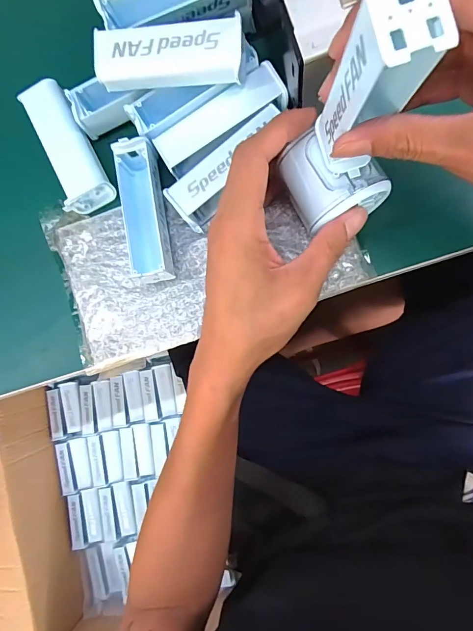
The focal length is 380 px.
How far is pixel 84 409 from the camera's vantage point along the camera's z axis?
771 millimetres

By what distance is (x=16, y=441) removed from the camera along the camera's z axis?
0.682m

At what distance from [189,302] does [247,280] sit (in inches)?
3.34

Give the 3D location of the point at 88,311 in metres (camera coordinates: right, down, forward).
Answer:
(-0.119, -0.003, 0.304)

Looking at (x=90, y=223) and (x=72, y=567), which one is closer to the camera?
(x=90, y=223)

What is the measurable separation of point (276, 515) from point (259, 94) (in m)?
0.392

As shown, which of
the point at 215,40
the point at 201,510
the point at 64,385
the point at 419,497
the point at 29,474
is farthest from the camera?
the point at 64,385

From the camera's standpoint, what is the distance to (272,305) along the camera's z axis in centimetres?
22.4

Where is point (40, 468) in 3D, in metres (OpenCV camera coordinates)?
(-0.377, 0.294, 0.728)

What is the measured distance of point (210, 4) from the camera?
259 mm

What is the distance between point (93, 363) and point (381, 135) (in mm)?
253

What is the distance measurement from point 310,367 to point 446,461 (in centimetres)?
55.4

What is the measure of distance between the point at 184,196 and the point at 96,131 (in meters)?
0.098

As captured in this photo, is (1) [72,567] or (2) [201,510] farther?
(1) [72,567]

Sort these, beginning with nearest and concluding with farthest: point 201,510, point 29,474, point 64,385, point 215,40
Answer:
point 215,40, point 201,510, point 29,474, point 64,385

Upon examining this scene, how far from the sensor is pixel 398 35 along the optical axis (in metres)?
0.131

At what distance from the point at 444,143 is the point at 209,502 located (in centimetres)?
27.7

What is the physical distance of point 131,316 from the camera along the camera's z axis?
300 mm

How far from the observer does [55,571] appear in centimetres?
69.8

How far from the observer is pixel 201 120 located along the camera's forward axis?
28.0cm

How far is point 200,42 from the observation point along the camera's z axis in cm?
24.7

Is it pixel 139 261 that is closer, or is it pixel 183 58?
pixel 183 58

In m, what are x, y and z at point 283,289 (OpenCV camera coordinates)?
(0.028, -0.016, 0.225)
